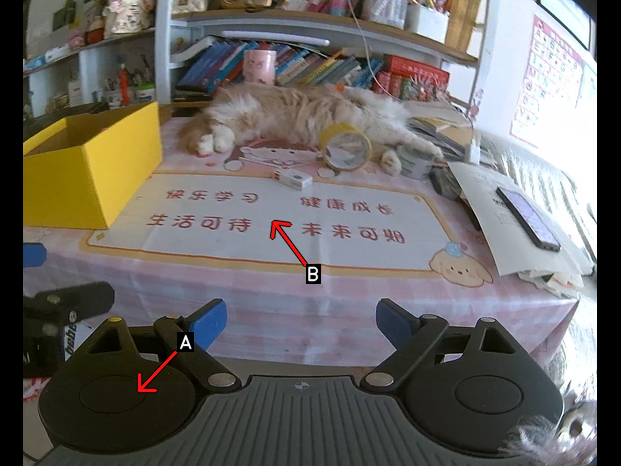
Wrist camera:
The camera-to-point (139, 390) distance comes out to 47 mm.
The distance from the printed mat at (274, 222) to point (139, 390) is 285 mm.
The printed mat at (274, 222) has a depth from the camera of 326 mm.
